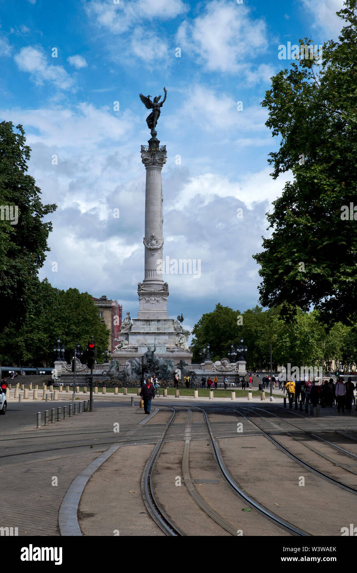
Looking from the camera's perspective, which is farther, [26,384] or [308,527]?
[26,384]

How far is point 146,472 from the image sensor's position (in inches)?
472

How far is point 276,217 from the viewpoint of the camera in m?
31.2

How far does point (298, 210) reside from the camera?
95.6 ft

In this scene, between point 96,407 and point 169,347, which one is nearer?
point 96,407

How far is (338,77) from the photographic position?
26.7 metres

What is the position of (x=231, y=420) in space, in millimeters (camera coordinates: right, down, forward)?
(2297, 5842, 24984)

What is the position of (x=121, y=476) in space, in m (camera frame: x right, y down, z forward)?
(-1.15, 3.81, 11.48)

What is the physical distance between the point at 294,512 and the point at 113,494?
120 inches

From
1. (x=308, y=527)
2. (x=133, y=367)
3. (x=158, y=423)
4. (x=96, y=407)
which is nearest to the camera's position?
(x=308, y=527)

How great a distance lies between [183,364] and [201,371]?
5.19 metres

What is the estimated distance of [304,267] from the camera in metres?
25.2

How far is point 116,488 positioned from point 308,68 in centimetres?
2556

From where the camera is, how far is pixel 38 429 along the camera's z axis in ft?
68.8

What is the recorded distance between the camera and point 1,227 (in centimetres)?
2673

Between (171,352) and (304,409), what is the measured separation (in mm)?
34226

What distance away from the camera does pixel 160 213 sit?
69.5 metres

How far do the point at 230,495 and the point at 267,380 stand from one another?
55.3 m

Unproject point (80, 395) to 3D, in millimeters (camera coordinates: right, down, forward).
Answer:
(-8442, 9418, 49375)

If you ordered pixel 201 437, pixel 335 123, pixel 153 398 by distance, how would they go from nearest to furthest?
pixel 201 437 → pixel 335 123 → pixel 153 398

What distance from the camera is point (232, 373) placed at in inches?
2662

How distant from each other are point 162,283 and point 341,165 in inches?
1763

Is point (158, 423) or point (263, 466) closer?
point (263, 466)
